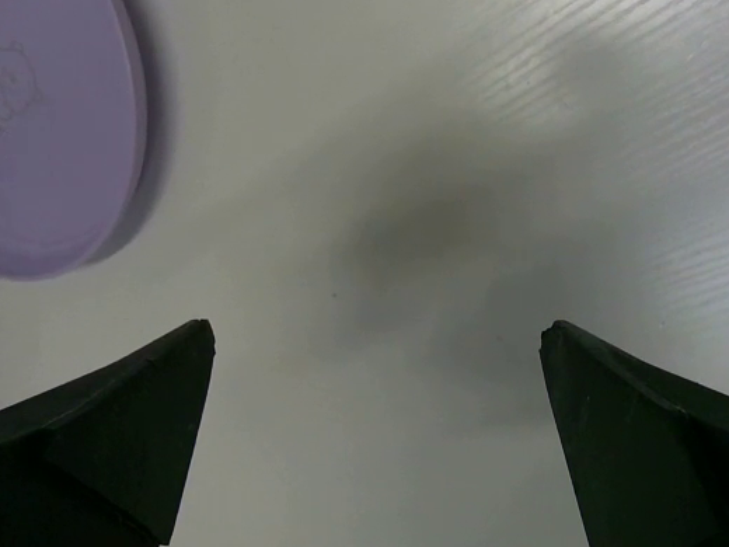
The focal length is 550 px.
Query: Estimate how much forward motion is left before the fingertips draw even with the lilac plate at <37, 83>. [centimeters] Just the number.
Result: 16.1
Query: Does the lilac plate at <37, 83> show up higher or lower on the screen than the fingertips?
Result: higher
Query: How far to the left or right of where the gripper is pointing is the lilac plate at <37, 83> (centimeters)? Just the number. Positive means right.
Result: -16.9
